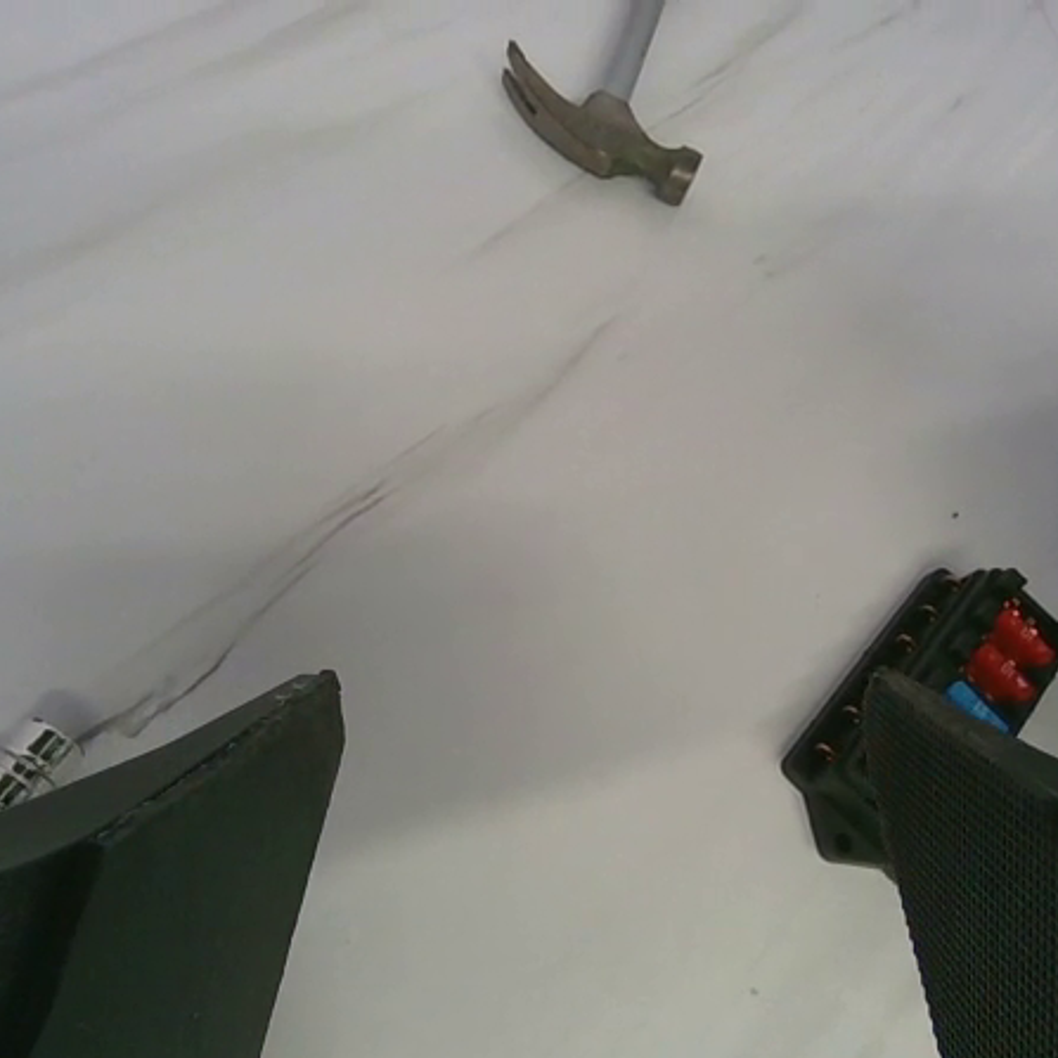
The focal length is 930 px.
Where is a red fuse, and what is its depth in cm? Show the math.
Location: (992, 673)
Edges: (973, 654), (1020, 701)
Size in pixels = sqrt((1020 - 973)^2 + (701 - 654)^2) = 66 px
Physical size: about 1.8 cm
Distance = focal length * physical size / size in pixels = 930 * 1.8 / 66 = 25.4 cm
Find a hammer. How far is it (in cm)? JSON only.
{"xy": [597, 131], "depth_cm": 32.6}
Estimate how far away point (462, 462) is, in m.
0.279
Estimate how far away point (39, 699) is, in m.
0.224
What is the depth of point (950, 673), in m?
0.266
